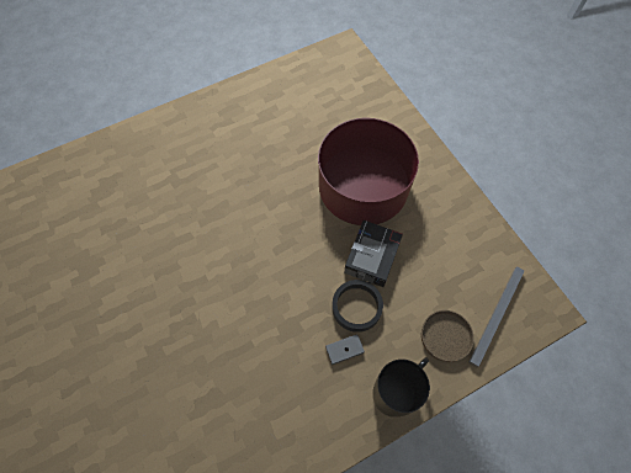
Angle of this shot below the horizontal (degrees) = 65
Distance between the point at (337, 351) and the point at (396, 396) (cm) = 12.6
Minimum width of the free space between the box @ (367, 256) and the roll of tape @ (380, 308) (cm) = 0.9
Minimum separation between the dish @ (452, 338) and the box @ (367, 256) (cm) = 9.7
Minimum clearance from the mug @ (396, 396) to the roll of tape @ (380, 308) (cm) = 8.3
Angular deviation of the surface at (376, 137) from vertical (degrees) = 1
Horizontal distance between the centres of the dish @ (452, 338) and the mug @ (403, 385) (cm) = 14.4
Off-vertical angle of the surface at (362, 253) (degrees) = 90
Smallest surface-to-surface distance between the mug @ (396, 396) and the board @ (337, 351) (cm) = 5.0
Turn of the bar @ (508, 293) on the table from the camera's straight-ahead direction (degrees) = 32
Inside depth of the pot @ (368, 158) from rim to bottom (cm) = 9.4
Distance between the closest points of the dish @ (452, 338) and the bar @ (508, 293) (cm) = 0.8
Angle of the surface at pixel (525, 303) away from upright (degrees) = 90
